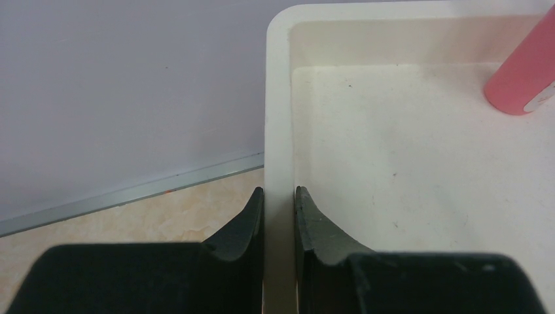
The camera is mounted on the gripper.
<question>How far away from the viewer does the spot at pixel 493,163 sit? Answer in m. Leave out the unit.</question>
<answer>0.168</answer>
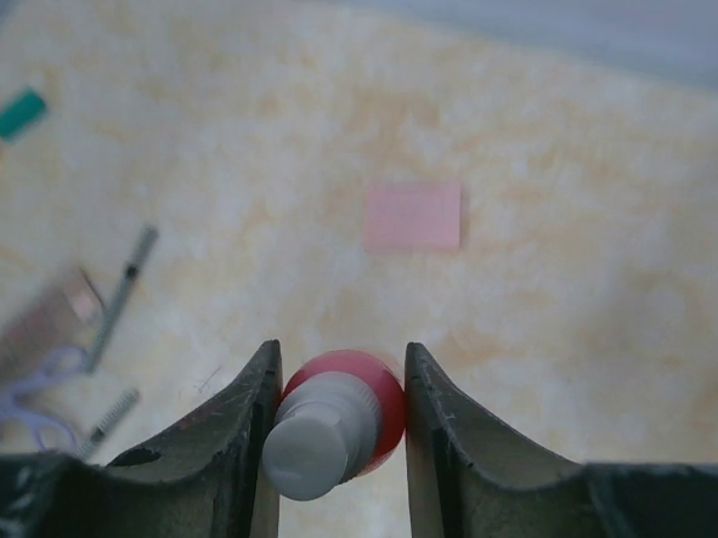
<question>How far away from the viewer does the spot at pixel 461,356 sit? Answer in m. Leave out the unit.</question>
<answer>0.373</answer>
